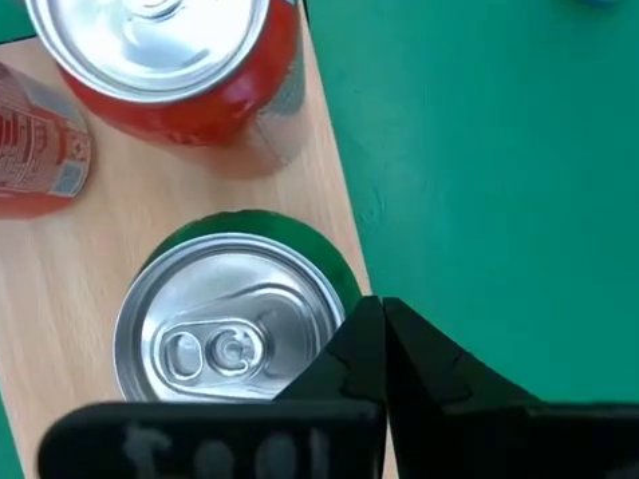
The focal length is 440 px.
How far is the spot at [130, 265] to the spot at [67, 23]? I need it in millimetres.
141
Range to the spot at [355, 48]? I need it in millimetres.
261
From the spot at [34, 182], how far is the spot at [261, 97]? I need it in millimetres.
126
Guess how far the spot at [67, 23] is from the lens. I need it in millimetres.
102
Order the spot at [531, 426] and the spot at [34, 182] by distance to the camera: which is closest?
spot at [531, 426]
